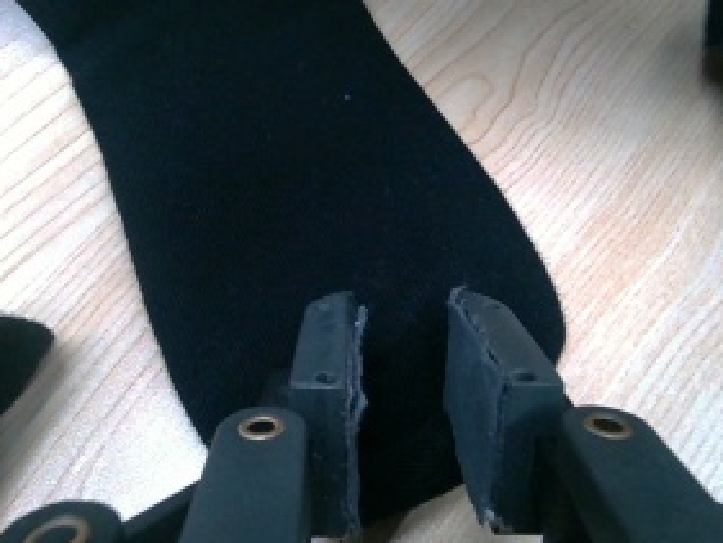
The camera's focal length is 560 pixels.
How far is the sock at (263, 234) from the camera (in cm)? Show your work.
Real span ≈ 8.2 cm
Edges: (140, 284), (467, 152)
Apparent span = √((467 − 140)² + (284 − 152)²) = 353 px
Distance = focal length × real span ÷ apparent span = 560 × 8.2 ÷ 353 = 13.0 cm
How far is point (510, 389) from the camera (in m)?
0.071
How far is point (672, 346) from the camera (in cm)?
11.6
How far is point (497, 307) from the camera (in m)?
0.092
